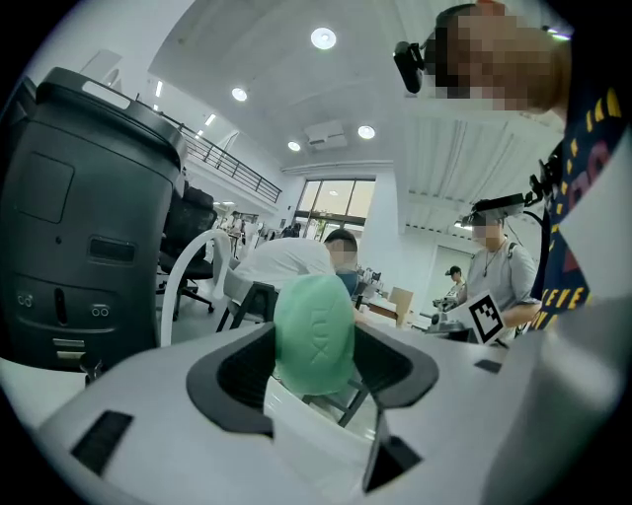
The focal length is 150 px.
### What is the Euclidean distance between the point at x=332, y=126 and the soap @ x=313, y=333, in feet? No need to be exact. Spell it out.
eighteen feet

### What's the depth of the point at x=439, y=198 in this frame, in feet? No need to be exact. Spell it out.
seven feet

### Please tell me the depth of the point at x=382, y=166 as seen from the camera. Measure in feet. No need to be exact. Spell it out.
fourteen feet

### Would the soap @ x=313, y=333 be farther from the viewpoint than the point at x=257, y=225?
nope

### Quick one: depth of the point at x=350, y=132, in feet? No need to be exact. Spell it out.
thirteen feet

### depth of the point at x=214, y=185
Measure in feet. No need to be exact. Spell it out.
thirteen feet

